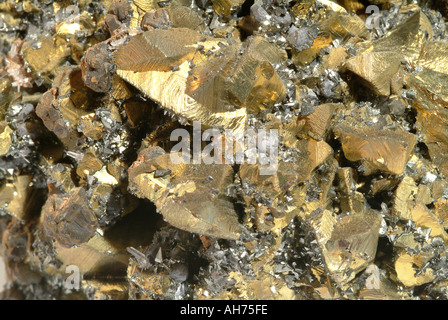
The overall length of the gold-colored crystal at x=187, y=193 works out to 1.4 cm.
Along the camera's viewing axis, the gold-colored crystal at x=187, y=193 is 8.1 cm out.
